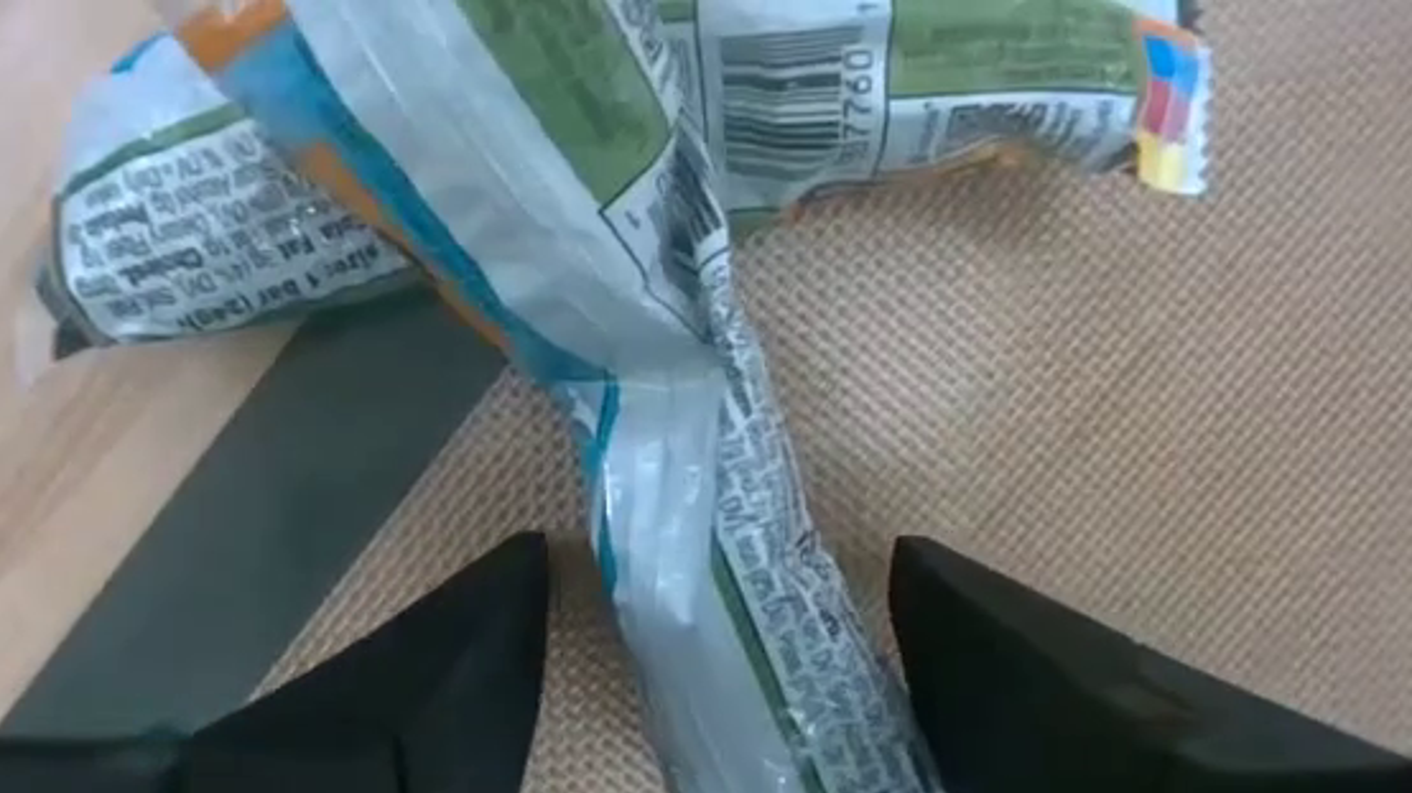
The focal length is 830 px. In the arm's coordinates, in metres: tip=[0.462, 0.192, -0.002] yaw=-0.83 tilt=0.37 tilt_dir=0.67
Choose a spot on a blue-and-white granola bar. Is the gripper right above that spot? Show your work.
Blue-and-white granola bar: pixel (707, 546)
Spot straight below the gripper: (720, 590)
Offset right in the image ≈ -0.004 m
Offset up in the image ≈ 0.009 m
Image right, in the arm's axes = (cos(yaw), sin(yaw)) = (cos(-0.83), sin(-0.83)) = (0.675, -0.738)
Image up, in the arm's axes = (-sin(yaw), cos(yaw)) = (0.738, 0.675)
Move = offset right × image right + offset up × image up = -0.004 × (0.675, -0.738) + 0.009 × (0.738, 0.675) = (0.004, 0.009) m
Target = tip + move = (0.462, 0.192) + (0.004, 0.009) = (0.466, 0.201) m
Distance to move = √(0.004² + 0.009²) = 0.010 m
Lined up (within 0.02 m)? 0.010 < 0.02, so yes
